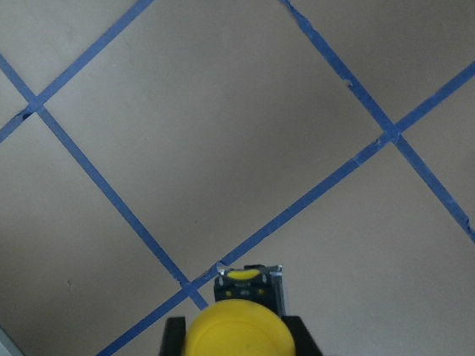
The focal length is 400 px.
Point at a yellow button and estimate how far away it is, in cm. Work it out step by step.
Pixel: (239, 352)
Edges: (184, 350), (294, 350)
Size in pixels = 294 - 184 = 110 px
Real size ≈ 3.8 cm
Distance from the camera = focal length * real size / size in pixels = 400 * 3.8 / 110 = 13.8 cm
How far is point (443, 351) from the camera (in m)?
0.371
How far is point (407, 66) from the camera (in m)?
0.346
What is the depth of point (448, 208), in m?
0.356
